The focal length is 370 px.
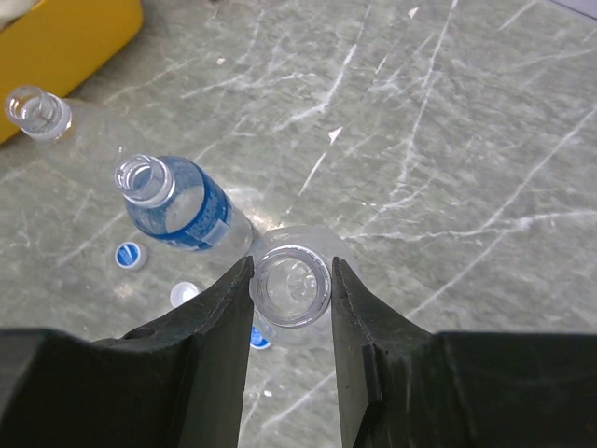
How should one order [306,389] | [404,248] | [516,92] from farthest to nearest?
[516,92] > [404,248] > [306,389]

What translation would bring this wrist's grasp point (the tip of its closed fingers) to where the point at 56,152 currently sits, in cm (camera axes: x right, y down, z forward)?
(-16.9, -6.7, 10.5)

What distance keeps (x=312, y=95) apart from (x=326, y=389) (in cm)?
33.4

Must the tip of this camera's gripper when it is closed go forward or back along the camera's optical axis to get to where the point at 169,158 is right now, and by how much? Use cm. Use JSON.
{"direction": "forward", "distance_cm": 10.7}

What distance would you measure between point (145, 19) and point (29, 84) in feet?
0.554

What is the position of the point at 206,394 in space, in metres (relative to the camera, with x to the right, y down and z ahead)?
(-0.021, 0.037, 0.078)

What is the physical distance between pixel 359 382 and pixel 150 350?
0.115 feet

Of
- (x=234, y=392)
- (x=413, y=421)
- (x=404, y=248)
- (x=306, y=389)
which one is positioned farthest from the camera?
(x=404, y=248)

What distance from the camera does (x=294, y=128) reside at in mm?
439

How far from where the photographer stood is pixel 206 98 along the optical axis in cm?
45.4

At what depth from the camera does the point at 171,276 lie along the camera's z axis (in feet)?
1.344

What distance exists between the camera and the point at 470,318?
0.382 metres

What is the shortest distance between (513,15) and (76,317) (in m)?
0.636

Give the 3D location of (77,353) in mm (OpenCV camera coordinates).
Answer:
(-25, 14, 40)

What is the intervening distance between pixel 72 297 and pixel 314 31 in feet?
1.420

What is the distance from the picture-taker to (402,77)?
1.463 feet

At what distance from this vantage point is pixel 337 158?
428 mm

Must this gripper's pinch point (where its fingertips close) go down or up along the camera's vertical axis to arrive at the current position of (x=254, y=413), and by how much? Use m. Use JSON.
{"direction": "down", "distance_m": 0.178}

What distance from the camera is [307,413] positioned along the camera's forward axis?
14.64 inches

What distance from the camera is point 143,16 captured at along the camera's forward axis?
1.594 feet

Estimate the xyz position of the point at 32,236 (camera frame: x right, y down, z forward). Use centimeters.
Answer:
(-32.3, 1.7, 42.9)

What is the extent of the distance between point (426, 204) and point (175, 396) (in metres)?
0.387

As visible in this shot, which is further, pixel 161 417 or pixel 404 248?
pixel 404 248

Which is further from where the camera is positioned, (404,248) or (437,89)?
(437,89)

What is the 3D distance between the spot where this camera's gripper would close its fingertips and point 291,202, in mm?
274

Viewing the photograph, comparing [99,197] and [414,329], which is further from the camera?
[99,197]

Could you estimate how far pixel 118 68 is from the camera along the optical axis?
18.53 inches
